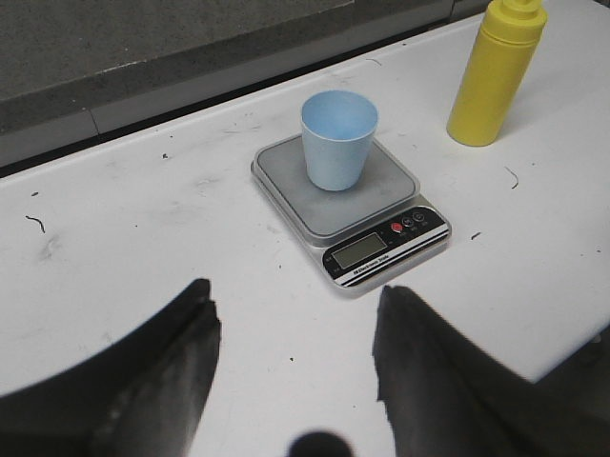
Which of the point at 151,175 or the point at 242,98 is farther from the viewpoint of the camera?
the point at 242,98

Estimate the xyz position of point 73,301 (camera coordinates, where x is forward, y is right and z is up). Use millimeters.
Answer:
(445, -219, -89)

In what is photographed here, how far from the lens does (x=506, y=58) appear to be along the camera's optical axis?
50.1cm

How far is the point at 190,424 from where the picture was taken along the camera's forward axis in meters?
0.095

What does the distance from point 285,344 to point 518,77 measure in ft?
1.260

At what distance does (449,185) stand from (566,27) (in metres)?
0.462

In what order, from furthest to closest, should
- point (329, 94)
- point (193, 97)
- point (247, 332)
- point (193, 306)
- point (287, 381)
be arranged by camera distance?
1. point (193, 97)
2. point (329, 94)
3. point (247, 332)
4. point (287, 381)
5. point (193, 306)

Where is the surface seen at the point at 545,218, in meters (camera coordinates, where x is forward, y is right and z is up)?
(0.524, 0.267, -0.012)

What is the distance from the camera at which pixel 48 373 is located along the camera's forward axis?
0.401 metres

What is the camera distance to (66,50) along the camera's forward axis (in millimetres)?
547

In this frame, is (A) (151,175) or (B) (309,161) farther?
(A) (151,175)

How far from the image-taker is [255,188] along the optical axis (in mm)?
545

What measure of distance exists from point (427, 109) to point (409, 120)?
0.036 meters

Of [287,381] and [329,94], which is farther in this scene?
[329,94]

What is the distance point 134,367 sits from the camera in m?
0.076

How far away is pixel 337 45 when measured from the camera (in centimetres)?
69.3

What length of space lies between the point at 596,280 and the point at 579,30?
521 mm

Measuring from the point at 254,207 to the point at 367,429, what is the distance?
25.6cm

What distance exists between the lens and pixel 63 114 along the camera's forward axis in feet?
1.756

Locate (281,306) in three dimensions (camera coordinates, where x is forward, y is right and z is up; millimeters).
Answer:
(445, -23, -94)

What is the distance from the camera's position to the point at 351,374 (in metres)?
0.404

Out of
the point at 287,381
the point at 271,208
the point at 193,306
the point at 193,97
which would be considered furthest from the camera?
the point at 193,97

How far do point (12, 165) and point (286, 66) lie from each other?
1.210ft
